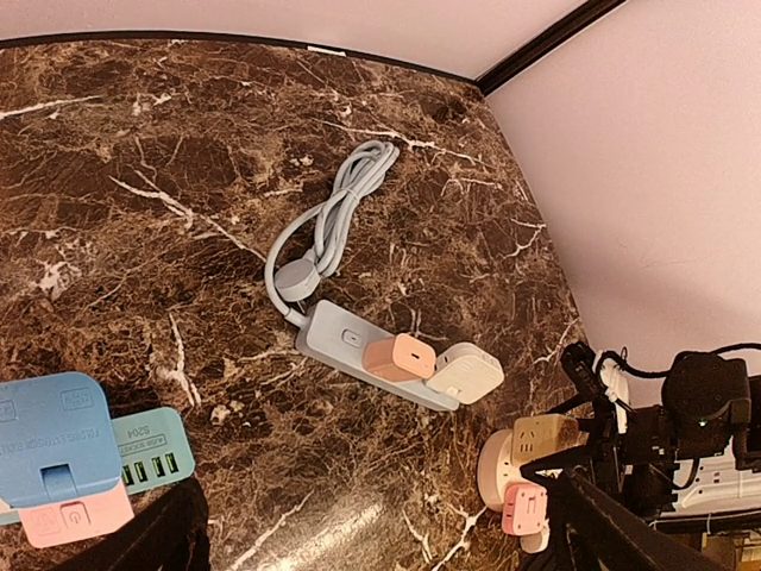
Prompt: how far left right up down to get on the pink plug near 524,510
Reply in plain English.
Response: To point right at the pink plug near 524,510, I need to shift 16.4 cm to the right and 28.7 cm down.

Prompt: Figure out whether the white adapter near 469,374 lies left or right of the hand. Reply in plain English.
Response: Compared with the jaws, the white adapter near 469,374 is off to the right.

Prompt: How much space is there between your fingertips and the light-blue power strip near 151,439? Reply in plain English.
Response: The light-blue power strip near 151,439 sits 19.3 cm from the gripper's fingertips.

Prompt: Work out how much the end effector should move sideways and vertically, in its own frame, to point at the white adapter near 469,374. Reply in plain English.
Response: The sideways and vertical offset from the gripper's axis to the white adapter near 469,374 is 8.4 cm to the right and 12.7 cm down.

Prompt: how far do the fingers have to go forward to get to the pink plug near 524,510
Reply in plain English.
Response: The axial distance from the jaws to the pink plug near 524,510 is 18.3 cm.

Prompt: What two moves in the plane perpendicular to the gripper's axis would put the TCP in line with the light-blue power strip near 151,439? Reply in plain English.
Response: The sideways and vertical offset from the gripper's axis to the light-blue power strip near 151,439 is 14.1 cm to the left and 9.0 cm down.

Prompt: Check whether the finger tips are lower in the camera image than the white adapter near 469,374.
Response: Yes.

